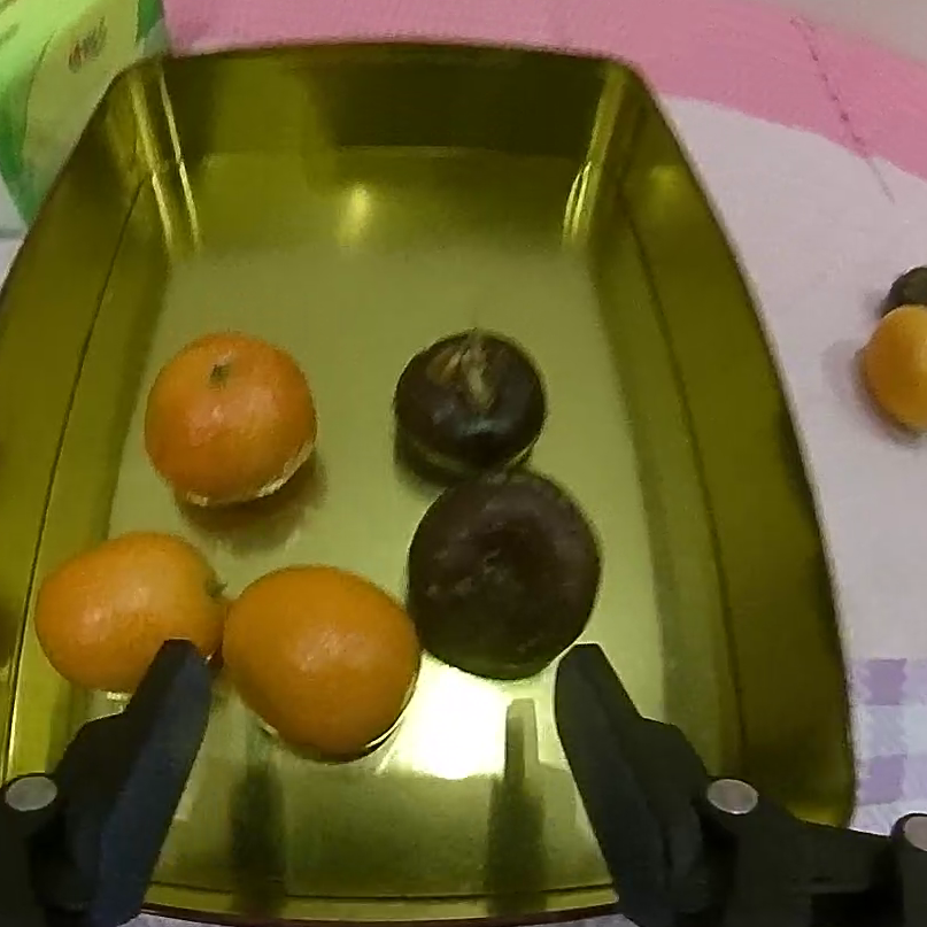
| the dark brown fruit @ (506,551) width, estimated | 4.0 cm |
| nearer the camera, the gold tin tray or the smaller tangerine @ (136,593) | The smaller tangerine |
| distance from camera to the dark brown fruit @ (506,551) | 14.0 cm |
